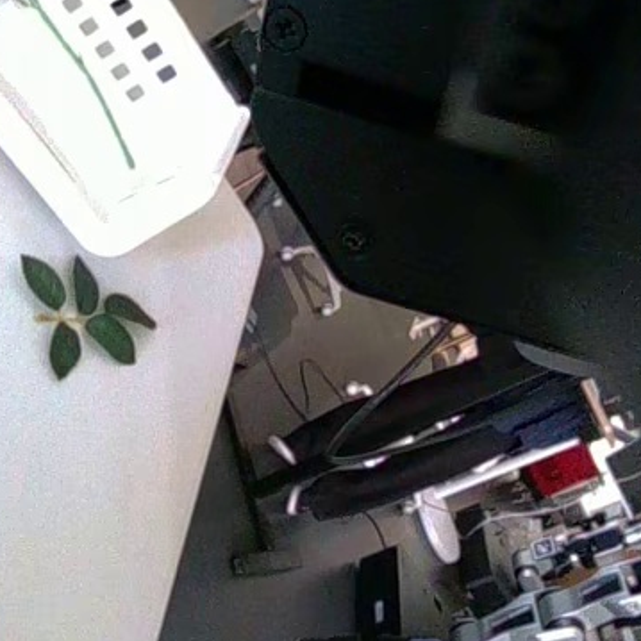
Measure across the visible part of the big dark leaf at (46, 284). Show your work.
True size ≈ 4.2 cm
Endpoints: (25, 256), (61, 304)
Size in pixels = √((61 - 25)² + (304 - 256)²) = 60 px
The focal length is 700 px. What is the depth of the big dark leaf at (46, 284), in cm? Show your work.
Depth = focal length · true size / size in pixels = 700 · 4.2 / 60 = 49.0 cm
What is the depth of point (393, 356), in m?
4.554
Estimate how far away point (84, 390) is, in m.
0.492
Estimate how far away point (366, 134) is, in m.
0.073
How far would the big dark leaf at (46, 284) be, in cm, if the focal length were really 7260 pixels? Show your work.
Depth = focal length · true size / size in pixels = 7260 · 4.2 / 60 = 508.2 cm
